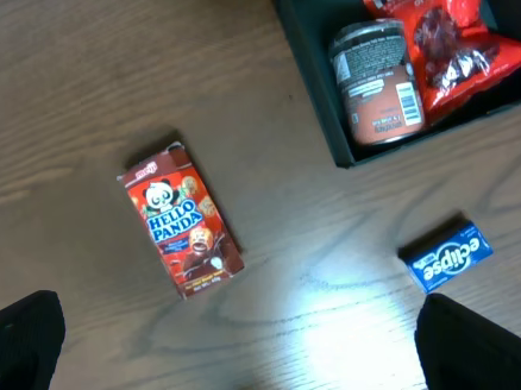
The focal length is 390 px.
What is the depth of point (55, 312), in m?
0.095
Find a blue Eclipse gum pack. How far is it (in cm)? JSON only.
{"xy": [456, 253], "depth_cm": 37.6}
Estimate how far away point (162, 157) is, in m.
0.387
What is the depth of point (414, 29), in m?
0.360
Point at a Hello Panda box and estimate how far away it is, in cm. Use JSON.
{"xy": [165, 187], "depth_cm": 38.5}
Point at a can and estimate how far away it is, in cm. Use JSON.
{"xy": [371, 64], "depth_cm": 33.4}
